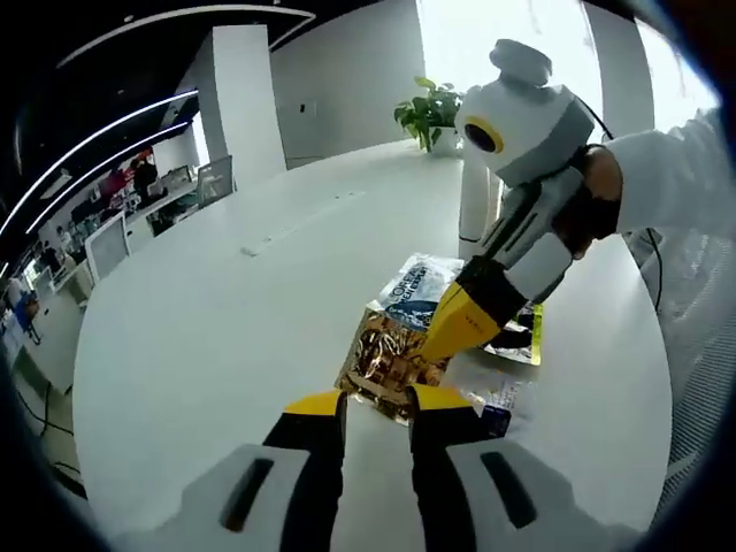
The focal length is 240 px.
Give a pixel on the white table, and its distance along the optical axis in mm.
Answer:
(230, 322), 227 mm

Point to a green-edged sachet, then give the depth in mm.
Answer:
(520,343), 169 mm

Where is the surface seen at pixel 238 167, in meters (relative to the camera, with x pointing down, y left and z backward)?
(-1.191, 1.476, -2.174)

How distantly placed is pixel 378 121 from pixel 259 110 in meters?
1.39

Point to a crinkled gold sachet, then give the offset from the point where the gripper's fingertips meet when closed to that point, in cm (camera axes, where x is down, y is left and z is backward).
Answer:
(383, 359), offset (0.0, -0.9, -1.8)

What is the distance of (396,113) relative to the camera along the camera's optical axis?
2.663 feet

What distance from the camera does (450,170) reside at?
65.6 centimetres

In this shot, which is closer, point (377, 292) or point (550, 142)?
point (550, 142)

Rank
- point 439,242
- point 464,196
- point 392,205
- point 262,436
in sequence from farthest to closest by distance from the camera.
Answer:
point 392,205 > point 439,242 > point 464,196 > point 262,436

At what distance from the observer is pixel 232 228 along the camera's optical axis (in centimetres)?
46.2

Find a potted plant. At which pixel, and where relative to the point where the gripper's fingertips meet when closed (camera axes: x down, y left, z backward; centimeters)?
(428,113), offset (-69.0, -21.9, -65.9)

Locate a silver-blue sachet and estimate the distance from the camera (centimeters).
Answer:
(420,288), 23.9 centimeters

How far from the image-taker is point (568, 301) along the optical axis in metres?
0.20

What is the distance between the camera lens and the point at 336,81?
2.20 meters

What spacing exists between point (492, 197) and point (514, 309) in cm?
16.9

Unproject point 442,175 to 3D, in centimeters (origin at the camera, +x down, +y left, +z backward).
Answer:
(-27.6, -18.8, -60.7)

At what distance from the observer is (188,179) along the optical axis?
2.48 meters

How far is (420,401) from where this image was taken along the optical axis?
0.276 feet

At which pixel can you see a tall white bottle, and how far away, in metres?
(474, 207), 0.227 metres

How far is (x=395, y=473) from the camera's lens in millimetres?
109

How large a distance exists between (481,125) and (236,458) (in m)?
0.18

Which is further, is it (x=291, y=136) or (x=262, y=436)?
(x=291, y=136)

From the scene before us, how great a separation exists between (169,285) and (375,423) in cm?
39.5
